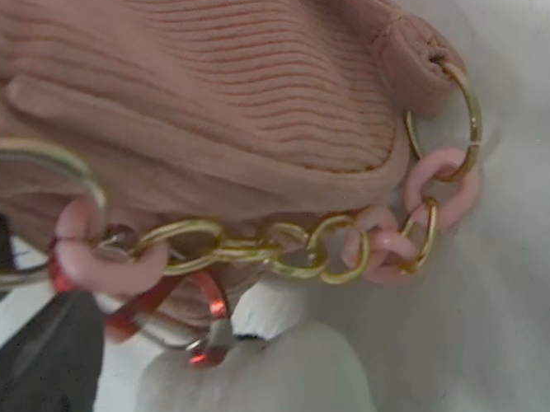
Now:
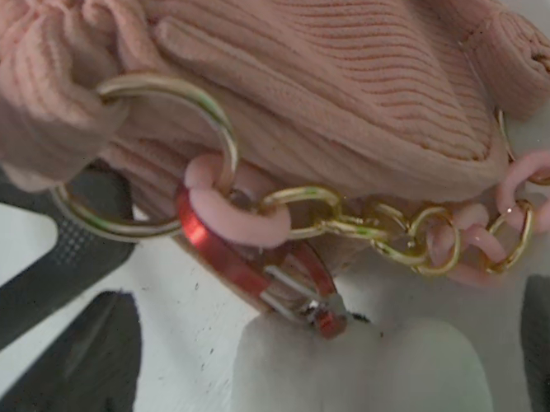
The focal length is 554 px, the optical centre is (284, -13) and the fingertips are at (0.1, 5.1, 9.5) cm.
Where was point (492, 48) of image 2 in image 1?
[394, 51]
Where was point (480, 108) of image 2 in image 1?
[382, 112]
